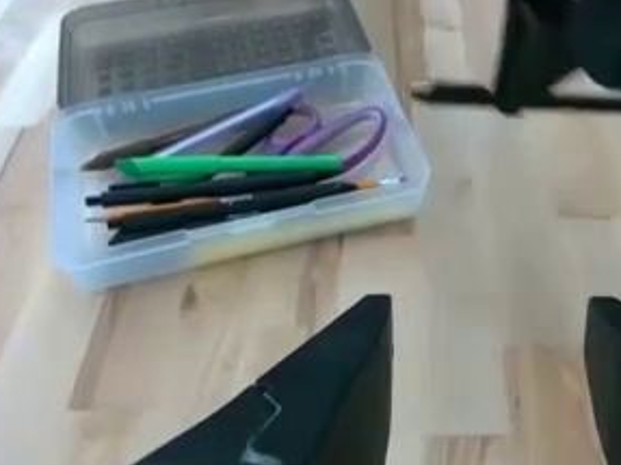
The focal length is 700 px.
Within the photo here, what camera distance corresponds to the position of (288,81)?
47.0 centimetres

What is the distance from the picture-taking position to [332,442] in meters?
0.067

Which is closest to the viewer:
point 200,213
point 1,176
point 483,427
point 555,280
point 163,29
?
point 483,427

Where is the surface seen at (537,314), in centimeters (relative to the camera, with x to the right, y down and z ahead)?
(11.8, 4.3, 35.1)

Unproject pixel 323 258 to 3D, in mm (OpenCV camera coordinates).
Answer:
(9, 14, 398)

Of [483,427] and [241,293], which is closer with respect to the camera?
[483,427]

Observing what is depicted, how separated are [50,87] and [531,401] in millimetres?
399

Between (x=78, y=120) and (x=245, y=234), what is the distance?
0.156 meters

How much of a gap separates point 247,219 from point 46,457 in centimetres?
14.6

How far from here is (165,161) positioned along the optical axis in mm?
415

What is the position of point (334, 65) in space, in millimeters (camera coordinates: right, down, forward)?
(17, -111, 468)

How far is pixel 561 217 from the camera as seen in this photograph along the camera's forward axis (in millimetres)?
386

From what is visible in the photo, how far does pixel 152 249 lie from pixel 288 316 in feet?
0.258

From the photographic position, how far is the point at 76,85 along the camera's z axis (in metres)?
0.513

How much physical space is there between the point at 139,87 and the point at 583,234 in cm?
31.4

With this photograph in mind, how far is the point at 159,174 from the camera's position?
415mm

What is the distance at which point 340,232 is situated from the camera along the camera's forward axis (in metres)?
0.407

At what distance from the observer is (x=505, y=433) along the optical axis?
0.317m

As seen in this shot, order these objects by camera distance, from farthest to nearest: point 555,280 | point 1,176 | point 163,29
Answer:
point 163,29 > point 1,176 > point 555,280

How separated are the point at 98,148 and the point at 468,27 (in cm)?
27.1

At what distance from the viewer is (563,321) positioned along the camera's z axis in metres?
0.346

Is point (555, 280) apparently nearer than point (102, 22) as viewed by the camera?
Yes

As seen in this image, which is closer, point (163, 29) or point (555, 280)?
point (555, 280)
